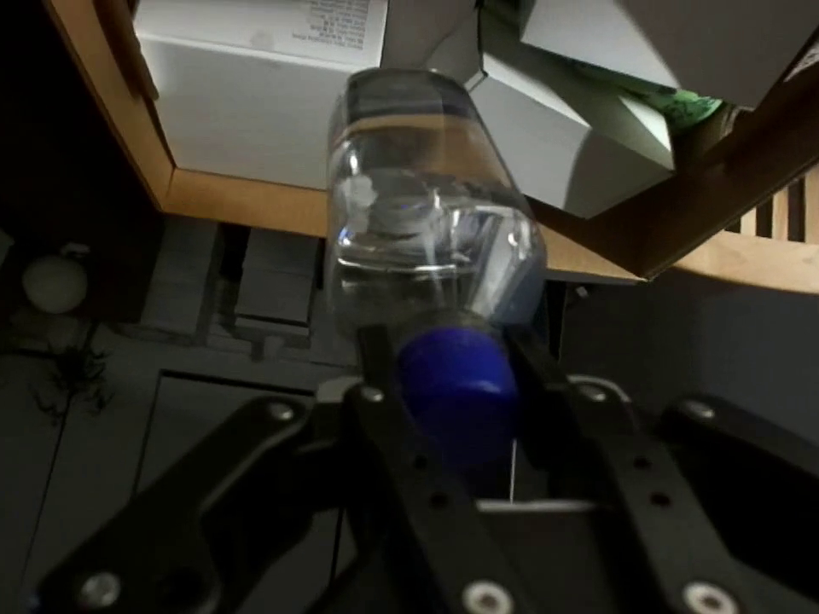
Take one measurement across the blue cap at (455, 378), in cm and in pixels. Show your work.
Physical size: about 3.4 cm
Opposite edges: (440, 328), (482, 463)
Size in the image = sqrt((482 - 440)^2 + (463 - 328)^2) = 141 px
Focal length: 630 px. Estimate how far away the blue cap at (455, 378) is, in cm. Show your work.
Distance from the camera = focal length * physical size / size in the image = 630 * 3.4 / 141 = 15.2 cm
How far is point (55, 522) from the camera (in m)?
3.03
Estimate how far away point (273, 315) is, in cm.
298.4
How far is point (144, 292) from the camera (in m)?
2.94
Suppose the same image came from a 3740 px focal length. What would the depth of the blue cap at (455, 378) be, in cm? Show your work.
Distance from the camera = focal length * physical size / size in the image = 3740 * 3.4 / 141 = 90.2 cm
